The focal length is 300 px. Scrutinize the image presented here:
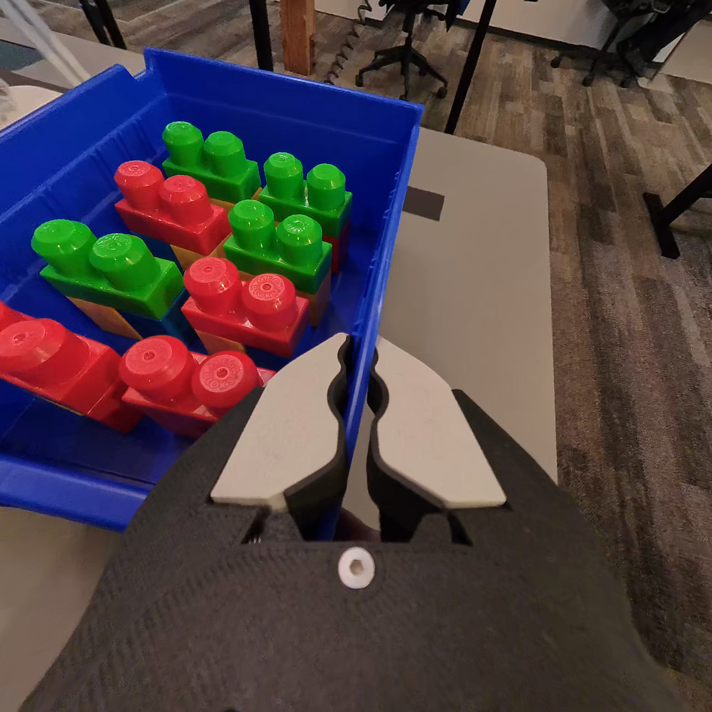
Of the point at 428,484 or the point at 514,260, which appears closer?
the point at 428,484

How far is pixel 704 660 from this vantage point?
76.0 cm

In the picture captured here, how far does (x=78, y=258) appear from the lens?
0.539ft

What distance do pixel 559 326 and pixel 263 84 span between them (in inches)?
55.03

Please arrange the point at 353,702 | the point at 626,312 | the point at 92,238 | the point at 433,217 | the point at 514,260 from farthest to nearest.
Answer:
the point at 626,312 → the point at 433,217 → the point at 514,260 → the point at 92,238 → the point at 353,702

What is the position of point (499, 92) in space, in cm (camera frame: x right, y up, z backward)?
(115.2, 210.3, -242.2)

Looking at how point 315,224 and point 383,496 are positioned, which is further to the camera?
point 315,224

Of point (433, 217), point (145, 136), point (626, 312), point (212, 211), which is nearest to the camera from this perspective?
point (212, 211)

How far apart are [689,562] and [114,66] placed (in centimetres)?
153.0

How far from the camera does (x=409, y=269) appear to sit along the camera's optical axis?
0.921ft

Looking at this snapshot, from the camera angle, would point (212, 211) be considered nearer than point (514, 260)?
Yes

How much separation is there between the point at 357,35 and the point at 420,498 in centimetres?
390.4

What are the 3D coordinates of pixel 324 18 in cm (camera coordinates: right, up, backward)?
(-29.6, 318.3, -287.2)

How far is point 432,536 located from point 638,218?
96.15 inches

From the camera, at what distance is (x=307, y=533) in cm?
9.6

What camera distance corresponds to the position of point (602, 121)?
233.4 cm

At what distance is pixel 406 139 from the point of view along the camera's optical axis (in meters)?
0.231

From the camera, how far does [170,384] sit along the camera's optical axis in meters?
0.134

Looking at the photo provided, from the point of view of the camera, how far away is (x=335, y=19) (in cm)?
288.0

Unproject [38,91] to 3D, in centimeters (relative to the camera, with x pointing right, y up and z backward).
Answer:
(-38.2, 31.7, -36.6)

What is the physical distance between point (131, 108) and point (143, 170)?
0.230 feet

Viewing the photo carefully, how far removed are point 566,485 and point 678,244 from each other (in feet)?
5.335

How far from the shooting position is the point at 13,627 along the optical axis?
5.54 inches
